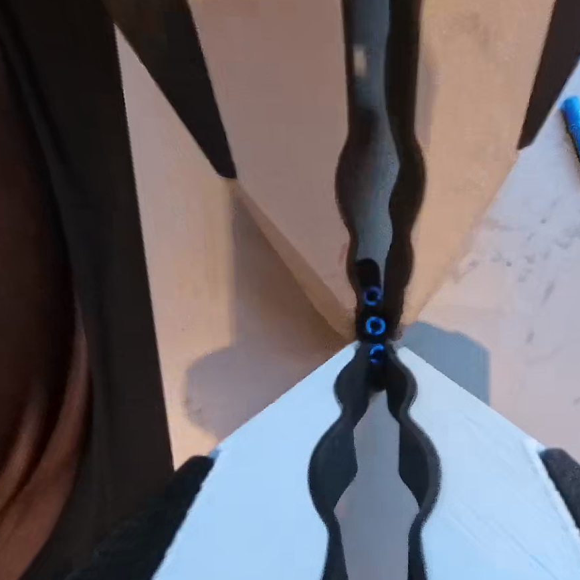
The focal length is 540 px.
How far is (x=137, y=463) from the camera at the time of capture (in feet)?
0.843

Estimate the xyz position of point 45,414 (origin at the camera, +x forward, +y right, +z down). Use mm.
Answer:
(243, -102, 57)

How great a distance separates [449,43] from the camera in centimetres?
10.6

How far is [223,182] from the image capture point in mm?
176

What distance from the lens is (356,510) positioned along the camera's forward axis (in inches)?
6.43

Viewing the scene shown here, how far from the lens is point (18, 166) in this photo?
24.2 cm

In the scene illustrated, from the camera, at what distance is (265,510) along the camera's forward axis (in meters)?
0.080

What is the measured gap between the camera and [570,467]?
0.269 feet

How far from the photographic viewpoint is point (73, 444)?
25.9 centimetres

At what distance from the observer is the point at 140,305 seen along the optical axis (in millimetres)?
257
